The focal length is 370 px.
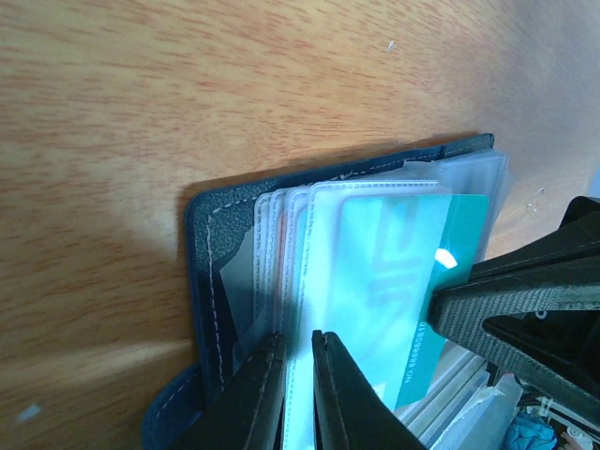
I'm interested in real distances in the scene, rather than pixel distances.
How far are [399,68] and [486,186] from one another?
0.259ft

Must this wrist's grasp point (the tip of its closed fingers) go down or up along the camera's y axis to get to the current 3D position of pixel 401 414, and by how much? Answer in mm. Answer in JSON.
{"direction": "down", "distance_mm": 80}

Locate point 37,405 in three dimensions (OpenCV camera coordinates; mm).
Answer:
(-45, 32, 63)

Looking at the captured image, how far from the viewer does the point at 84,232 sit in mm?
60

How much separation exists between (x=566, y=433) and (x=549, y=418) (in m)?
0.035

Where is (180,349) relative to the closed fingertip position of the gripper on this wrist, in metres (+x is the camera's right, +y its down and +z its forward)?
(-0.027, -0.006, -0.014)

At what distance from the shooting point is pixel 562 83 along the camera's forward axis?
0.832ft

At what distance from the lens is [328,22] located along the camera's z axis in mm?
84

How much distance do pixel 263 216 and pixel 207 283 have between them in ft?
0.062

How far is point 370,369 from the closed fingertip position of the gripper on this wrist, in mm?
39

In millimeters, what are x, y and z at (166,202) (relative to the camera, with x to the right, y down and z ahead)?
(-25, -4, 69)

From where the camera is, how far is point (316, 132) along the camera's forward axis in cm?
9.2

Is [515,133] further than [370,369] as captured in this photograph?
Yes

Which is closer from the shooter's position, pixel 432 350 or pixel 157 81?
pixel 157 81

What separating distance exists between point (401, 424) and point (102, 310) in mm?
54

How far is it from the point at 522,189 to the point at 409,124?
18.6 cm

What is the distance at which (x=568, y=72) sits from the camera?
25.8cm

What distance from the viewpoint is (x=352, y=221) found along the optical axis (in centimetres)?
9.4

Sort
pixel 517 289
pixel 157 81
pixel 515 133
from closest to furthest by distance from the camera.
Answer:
1. pixel 157 81
2. pixel 517 289
3. pixel 515 133

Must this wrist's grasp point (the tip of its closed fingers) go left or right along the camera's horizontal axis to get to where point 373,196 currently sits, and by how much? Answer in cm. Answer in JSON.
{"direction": "right", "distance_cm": 2.0}

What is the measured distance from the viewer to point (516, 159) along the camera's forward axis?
0.746 feet

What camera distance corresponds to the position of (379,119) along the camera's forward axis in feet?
0.360

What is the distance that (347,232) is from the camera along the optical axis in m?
0.094

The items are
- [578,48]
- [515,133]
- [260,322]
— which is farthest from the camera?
[578,48]

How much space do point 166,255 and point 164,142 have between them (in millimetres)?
22

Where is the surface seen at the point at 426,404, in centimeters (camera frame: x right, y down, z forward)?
(8.7, 12.2, 24.4)

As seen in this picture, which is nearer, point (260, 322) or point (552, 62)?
point (260, 322)
